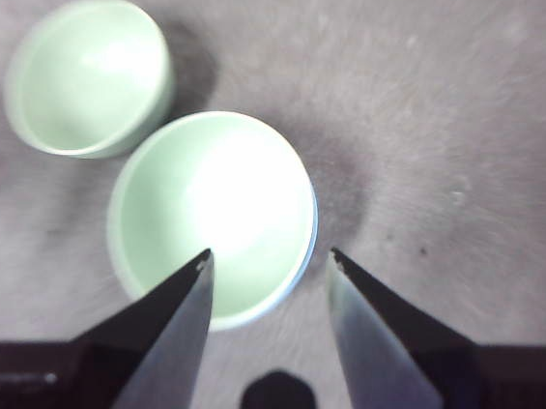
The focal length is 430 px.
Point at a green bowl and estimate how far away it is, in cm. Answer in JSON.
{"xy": [217, 182], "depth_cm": 34.2}
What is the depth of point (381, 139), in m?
0.334
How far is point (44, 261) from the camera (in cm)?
36.9
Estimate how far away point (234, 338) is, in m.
0.318
